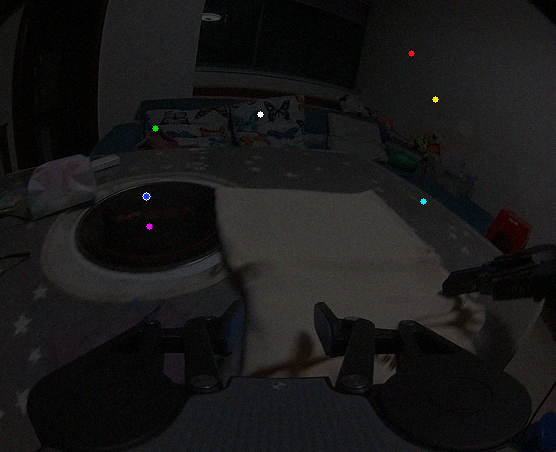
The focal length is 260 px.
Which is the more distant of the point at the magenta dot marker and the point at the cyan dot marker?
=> the point at the cyan dot marker
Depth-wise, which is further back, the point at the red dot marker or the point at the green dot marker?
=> the point at the red dot marker
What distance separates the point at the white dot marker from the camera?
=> 1.75 metres
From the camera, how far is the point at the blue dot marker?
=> 0.35 metres
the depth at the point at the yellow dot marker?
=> 1.82 metres
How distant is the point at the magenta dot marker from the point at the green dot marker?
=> 1.54 metres
